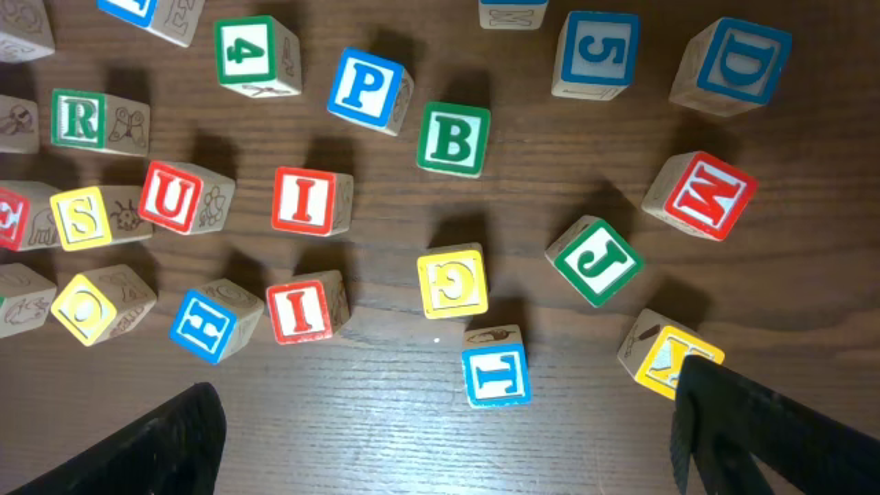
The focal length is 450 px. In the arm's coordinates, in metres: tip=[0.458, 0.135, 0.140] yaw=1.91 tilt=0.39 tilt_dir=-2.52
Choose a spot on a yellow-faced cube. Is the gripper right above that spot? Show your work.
Yellow-faced cube: at (450, 266)
Where the gripper would land: (464, 306)
Gap right in the picture ≈ -0.007 m
Gap up in the picture ≈ 0.019 m
Picture right, in the arm's axes = (cos(yaw), sin(yaw)) = (cos(1.91), sin(1.91)) = (-0.333, 0.943)
Picture up, in the arm's axes = (-sin(yaw), cos(yaw)) = (-0.943, -0.333)
Move = gap right * picture right + gap up * picture up = -0.007 * (-0.333, 0.943) + 0.019 * (-0.943, -0.333) = (-0.016, -0.013) m
New position = tip + move = (0.458, 0.135) + (-0.016, -0.013) = (0.442, 0.122) m
Length of the move = sqrt((-0.016)^2 + (-0.013)^2) = 0.021 m
Lined up (within 0.02 m)? 0.021 >= 0.02, so no
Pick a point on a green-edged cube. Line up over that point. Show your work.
Green-edged cube: at (454, 139)
Where the gripper would land: (464, 306)
Gap right in the picture ≈ -0.005 m
Gap up in the picture ≈ 0.077 m
Picture right, in the arm's axes = (cos(yaw), sin(yaw)) = (cos(1.91), sin(1.91)) = (-0.333, 0.943)
Picture up, in the arm's axes = (-sin(yaw), cos(yaw)) = (-0.943, -0.333)
Move = gap right * picture right + gap up * picture up = -0.005 * (-0.333, 0.943) + 0.077 * (-0.943, -0.333) = (-0.071, -0.030) m
New position = tip + move = (0.458, 0.135) + (-0.071, -0.030) = (0.387, 0.105) m
Length of the move = sqrt((-0.071)^2 + (-0.030)^2) = 0.077 m
Lined up before the move (within 0.02 m)? 0.077 >= 0.02, so no
